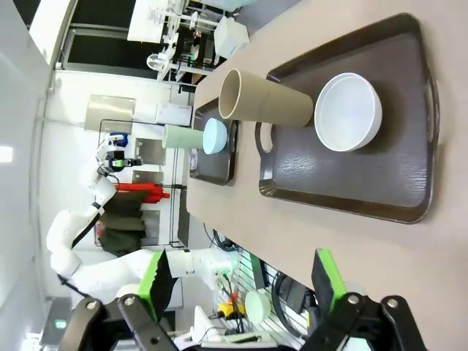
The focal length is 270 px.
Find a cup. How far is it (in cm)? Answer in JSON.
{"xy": [249, 98], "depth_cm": 40.3}
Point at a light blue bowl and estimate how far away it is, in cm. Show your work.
Pixel: (215, 133)
Endpoints: (214, 118), (214, 153)
Size in pixels = 153 − 118 = 35 px
True size ≈ 10.3 cm
Distance = focal length × true size ÷ size in pixels = 270 × 10.3 ÷ 35 = 79.5 cm
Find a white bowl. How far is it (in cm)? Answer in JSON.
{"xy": [348, 107], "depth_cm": 38.1}
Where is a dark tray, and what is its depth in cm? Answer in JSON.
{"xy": [381, 180], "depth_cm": 33.9}
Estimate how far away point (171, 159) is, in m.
4.495
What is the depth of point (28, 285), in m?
2.984
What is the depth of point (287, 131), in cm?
54.7
